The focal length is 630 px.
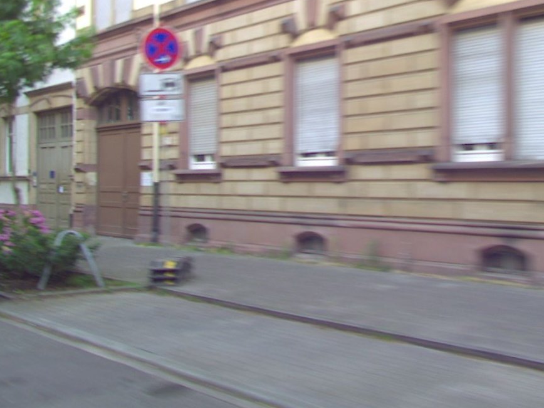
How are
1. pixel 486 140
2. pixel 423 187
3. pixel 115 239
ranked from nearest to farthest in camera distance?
pixel 486 140 < pixel 423 187 < pixel 115 239

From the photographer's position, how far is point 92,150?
669 inches

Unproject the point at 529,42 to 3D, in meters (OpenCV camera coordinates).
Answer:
(3.48, -2.11, 8.00)

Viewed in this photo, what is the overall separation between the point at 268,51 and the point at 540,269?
20.9 ft

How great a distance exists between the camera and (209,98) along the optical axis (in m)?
13.2

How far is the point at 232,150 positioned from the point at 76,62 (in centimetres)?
339

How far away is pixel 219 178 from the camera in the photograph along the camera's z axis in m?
12.8

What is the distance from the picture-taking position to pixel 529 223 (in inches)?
314

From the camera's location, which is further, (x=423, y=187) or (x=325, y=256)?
(x=325, y=256)

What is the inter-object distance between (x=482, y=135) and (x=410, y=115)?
1.19 metres

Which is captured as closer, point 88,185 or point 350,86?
point 350,86

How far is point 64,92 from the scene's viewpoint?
17.8 meters

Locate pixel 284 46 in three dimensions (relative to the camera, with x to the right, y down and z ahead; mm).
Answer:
(238, -2788, 11295)

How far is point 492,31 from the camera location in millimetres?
8416

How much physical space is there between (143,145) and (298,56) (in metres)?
5.03

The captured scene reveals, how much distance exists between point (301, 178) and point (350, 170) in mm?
1131

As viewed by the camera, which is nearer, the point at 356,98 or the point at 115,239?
the point at 356,98

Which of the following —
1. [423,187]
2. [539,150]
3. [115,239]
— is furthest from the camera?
[115,239]

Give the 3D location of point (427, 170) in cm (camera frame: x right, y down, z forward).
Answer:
(230, -49, 908)

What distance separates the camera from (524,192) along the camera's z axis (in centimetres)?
797

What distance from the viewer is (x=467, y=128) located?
8.75 metres

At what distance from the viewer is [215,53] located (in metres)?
12.8

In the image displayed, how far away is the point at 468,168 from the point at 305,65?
12.9 ft
